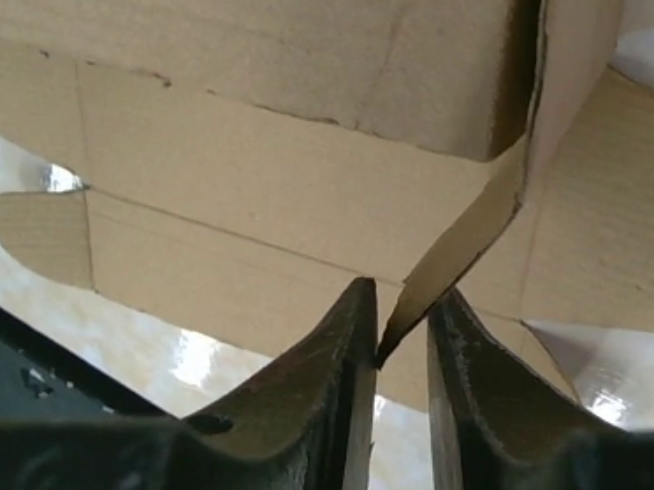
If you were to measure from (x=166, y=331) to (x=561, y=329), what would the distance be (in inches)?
6.62

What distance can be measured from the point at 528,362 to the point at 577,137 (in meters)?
0.08

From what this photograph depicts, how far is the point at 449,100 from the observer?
3.82 inches

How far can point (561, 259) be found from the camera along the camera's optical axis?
199 millimetres

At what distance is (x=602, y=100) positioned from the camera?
0.17 metres

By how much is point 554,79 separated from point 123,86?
0.18 meters

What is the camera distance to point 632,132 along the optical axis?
17.2 cm

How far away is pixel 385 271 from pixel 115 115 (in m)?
0.11

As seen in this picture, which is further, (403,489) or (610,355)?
(403,489)

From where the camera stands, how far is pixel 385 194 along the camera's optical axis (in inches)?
8.59

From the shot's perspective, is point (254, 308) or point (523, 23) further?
point (254, 308)

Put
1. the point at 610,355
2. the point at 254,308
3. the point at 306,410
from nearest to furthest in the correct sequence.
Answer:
the point at 306,410, the point at 610,355, the point at 254,308

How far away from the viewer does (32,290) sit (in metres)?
0.34

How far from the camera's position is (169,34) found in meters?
0.12

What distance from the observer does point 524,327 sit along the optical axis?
0.710 ft

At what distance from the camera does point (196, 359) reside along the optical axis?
0.30 m

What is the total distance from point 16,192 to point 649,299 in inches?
9.98

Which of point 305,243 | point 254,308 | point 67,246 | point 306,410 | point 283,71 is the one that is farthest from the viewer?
point 67,246

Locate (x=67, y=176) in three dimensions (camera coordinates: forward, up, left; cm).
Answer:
(28.7, 2.8, 10.2)

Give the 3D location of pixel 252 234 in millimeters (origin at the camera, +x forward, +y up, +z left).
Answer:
(253, 4, 26)

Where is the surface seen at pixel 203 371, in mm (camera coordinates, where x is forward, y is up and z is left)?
(305, -53, 51)

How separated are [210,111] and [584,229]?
12.7 centimetres

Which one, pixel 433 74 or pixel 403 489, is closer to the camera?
pixel 433 74
